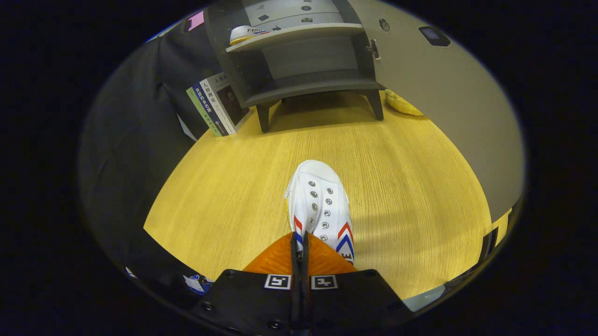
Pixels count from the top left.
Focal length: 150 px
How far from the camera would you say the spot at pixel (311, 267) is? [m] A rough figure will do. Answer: 0.08
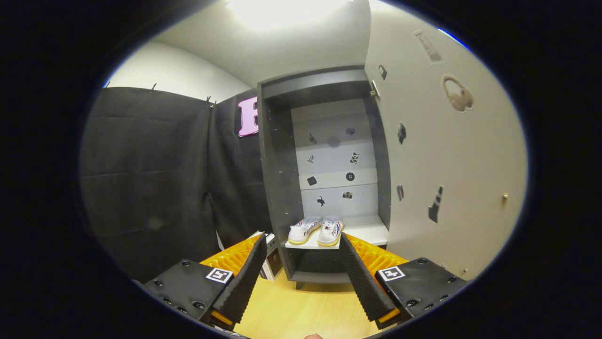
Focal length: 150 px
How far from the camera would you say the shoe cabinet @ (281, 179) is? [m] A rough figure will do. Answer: 0.51
